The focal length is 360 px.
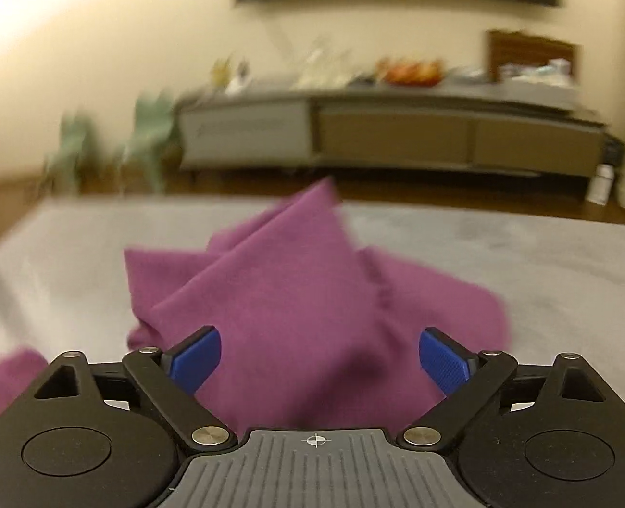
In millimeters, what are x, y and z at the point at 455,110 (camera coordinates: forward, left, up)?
(1215, -539, 544)

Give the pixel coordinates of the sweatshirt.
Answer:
[274,294]

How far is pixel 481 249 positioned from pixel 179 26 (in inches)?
75.79

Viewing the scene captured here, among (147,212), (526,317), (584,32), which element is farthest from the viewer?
(584,32)

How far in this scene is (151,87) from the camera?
6.011 feet

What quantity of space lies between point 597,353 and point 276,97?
140.7 cm

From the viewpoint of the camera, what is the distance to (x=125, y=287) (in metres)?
0.447

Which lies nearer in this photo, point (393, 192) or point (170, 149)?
point (393, 192)

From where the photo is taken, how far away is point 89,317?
1.325 ft

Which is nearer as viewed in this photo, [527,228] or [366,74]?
[527,228]

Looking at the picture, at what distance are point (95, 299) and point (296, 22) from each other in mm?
1596

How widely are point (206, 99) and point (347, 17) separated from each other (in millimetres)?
766

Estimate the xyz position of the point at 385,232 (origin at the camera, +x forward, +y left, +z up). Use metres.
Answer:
(0.486, -0.100, 0.029)

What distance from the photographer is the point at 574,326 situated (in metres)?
0.313

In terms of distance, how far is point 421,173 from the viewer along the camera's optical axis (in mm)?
1519

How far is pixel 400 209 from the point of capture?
527 mm

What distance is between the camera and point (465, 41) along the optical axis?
1351 millimetres

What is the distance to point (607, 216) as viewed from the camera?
1.240m
